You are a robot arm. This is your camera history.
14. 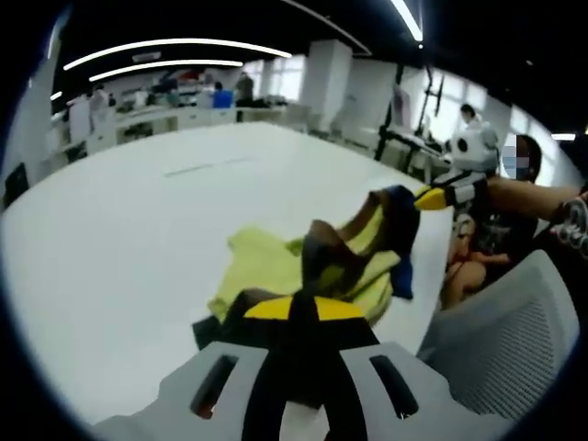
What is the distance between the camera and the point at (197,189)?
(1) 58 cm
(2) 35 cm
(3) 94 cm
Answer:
(2) 35 cm
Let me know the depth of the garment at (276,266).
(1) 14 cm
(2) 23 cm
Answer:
(2) 23 cm
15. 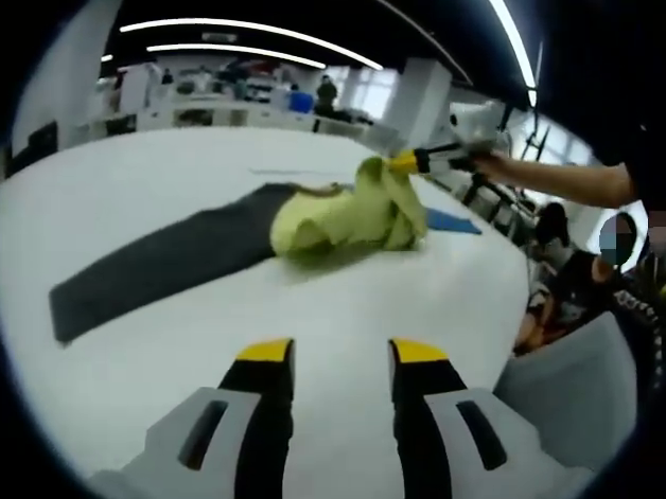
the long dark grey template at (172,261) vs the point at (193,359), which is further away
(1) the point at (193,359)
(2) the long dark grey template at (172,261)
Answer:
(2) the long dark grey template at (172,261)
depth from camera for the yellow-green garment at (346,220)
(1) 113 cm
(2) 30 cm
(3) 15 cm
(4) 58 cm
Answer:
(2) 30 cm
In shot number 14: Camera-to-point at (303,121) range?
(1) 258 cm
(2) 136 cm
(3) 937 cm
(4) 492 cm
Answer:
(1) 258 cm
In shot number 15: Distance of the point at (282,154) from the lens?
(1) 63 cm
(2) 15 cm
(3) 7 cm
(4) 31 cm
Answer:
(1) 63 cm
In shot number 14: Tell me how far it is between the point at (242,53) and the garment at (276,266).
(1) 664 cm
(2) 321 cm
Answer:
(1) 664 cm
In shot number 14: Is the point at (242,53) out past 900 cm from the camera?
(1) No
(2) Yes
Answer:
(1) No
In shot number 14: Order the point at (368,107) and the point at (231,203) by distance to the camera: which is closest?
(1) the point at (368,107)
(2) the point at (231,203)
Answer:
(2) the point at (231,203)
